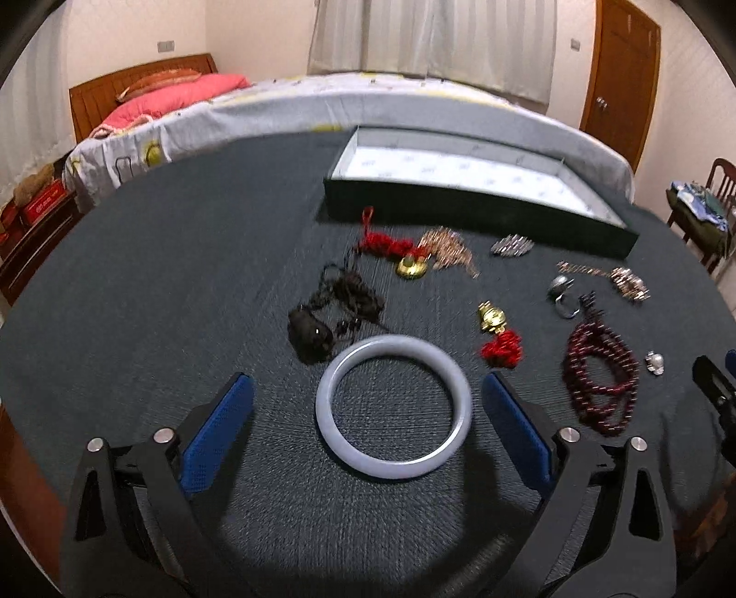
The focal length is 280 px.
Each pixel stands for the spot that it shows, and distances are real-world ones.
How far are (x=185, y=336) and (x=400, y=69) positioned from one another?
1.97m

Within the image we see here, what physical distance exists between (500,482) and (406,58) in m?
2.03

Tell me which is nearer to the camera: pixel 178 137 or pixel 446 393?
pixel 446 393

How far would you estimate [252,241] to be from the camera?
0.20 m

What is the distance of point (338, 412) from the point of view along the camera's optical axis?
4.70 inches

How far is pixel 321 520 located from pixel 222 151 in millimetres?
511

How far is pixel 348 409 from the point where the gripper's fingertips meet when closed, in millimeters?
21

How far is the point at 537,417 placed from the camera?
0.07 m

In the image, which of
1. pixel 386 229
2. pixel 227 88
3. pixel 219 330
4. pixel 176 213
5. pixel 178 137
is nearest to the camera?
pixel 219 330

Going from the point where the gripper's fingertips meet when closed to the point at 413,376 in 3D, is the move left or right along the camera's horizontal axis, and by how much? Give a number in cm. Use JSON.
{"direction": "right", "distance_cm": 2.2}

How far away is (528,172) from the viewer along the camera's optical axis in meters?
0.35

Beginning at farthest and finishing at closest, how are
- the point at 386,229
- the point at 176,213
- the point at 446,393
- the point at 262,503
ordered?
the point at 176,213 → the point at 386,229 → the point at 446,393 → the point at 262,503

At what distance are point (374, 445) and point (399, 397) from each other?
1.02 inches

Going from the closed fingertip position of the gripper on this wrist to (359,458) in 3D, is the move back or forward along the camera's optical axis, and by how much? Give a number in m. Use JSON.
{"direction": "back", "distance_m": 0.032}

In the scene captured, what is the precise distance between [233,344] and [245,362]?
14mm

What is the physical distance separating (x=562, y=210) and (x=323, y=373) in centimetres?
22.8

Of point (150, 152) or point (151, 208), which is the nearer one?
point (151, 208)

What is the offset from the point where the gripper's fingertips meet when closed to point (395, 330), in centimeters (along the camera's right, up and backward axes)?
(1.5, 1.7, -2.1)

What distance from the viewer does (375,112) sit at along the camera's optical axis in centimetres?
52.3

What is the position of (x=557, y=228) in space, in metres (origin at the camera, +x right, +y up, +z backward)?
(0.170, 0.062, -0.209)

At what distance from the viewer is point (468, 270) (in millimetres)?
187

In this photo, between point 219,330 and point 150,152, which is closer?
point 219,330

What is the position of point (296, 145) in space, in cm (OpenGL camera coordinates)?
(-11.2, 23.6, -38.5)

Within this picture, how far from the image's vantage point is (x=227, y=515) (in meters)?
0.08

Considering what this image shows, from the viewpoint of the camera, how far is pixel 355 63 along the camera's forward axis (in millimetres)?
1405

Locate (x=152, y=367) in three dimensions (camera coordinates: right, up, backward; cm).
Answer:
(-12.5, -4.1, -12.6)

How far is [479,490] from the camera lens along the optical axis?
0.304ft
